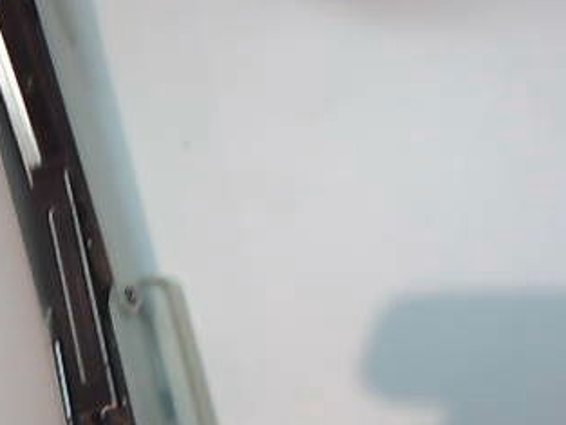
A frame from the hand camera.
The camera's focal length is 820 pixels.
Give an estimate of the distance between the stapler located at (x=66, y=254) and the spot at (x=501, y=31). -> 12.8 centimeters
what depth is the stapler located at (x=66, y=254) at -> 20.4 centimeters
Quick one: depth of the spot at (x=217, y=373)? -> 21.6 centimeters
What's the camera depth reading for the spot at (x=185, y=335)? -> 21.7 centimeters
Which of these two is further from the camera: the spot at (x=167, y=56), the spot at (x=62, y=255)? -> The spot at (x=167, y=56)
